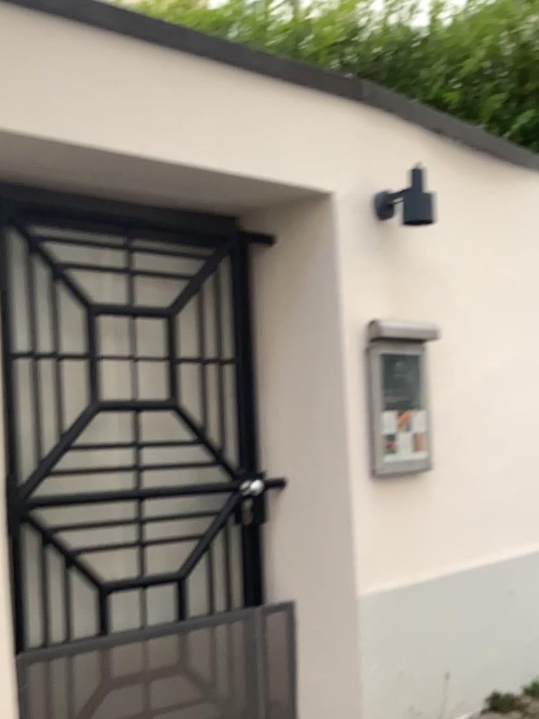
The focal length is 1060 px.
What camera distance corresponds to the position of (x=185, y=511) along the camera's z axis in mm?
3963

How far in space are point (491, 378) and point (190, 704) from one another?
2.03 m

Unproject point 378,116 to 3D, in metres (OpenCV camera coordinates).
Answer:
(0.43, -0.95, 4.28)

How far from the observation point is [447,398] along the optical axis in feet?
14.8

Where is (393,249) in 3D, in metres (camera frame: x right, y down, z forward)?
(0.49, -0.43, 4.29)

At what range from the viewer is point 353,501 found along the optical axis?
393 centimetres

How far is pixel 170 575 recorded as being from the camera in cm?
386

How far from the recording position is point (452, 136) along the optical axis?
480 cm

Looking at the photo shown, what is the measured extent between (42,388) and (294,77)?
1425 millimetres

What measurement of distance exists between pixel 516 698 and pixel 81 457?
221 cm

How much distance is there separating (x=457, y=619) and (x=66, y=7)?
2.74m

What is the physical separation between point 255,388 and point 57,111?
1.45 m

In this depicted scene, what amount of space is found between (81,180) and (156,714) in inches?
71.8

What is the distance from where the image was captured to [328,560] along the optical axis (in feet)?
12.9

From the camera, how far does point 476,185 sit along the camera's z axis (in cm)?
493

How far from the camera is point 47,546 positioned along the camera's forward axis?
3527 millimetres

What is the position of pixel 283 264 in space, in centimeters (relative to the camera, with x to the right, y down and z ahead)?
(6, -36, 412)

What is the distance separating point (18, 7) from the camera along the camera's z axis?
310cm
